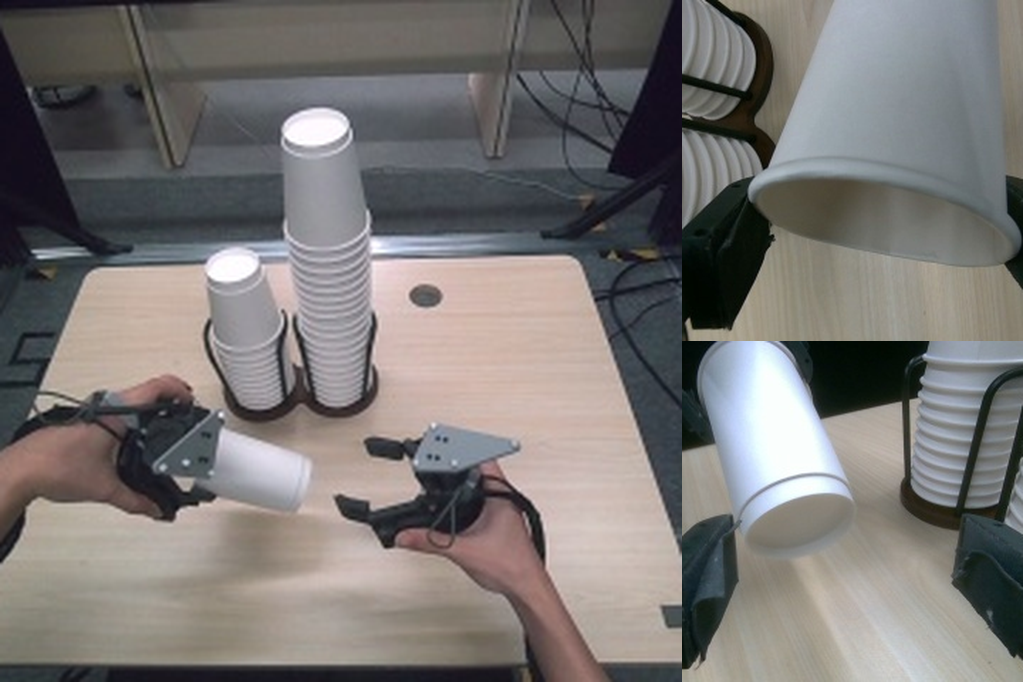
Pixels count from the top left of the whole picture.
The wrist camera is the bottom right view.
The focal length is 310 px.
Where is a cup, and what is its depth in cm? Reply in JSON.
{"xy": [777, 448], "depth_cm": 13.8}
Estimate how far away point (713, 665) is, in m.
0.184
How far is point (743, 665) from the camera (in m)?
0.182
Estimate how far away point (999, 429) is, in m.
0.225
